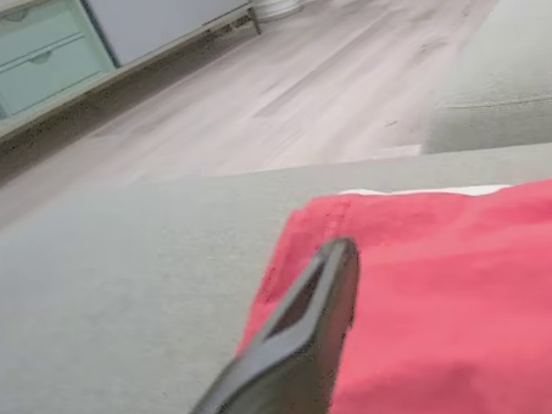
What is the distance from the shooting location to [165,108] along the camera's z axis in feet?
8.370

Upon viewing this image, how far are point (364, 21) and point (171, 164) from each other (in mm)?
1381

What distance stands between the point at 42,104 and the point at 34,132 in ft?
1.596

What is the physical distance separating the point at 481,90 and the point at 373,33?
82.16 inches

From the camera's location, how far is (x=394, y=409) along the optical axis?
0.598 feet

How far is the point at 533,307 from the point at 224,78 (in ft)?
8.513

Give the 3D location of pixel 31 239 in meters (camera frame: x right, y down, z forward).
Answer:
(-0.202, 0.028, 0.605)

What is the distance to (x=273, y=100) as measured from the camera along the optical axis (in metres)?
2.164

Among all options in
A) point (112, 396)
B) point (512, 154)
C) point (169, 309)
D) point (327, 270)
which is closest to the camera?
point (327, 270)

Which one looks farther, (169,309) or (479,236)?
(169,309)

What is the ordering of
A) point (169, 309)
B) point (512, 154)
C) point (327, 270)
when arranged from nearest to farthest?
1. point (327, 270)
2. point (169, 309)
3. point (512, 154)

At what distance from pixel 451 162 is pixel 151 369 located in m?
0.238

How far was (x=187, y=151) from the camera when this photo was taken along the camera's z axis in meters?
1.977

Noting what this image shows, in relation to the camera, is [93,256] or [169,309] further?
[93,256]

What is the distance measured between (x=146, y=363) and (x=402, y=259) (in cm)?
16.8

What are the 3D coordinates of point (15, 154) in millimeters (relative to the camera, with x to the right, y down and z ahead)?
(-949, -202, 2680)

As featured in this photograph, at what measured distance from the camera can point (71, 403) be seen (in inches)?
13.50

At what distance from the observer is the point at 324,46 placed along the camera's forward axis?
2.640 meters

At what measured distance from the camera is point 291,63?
2580mm

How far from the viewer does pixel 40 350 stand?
404mm

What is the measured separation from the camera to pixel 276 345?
88 millimetres

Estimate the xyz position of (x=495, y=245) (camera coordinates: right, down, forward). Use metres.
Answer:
(0.079, 0.014, 0.211)
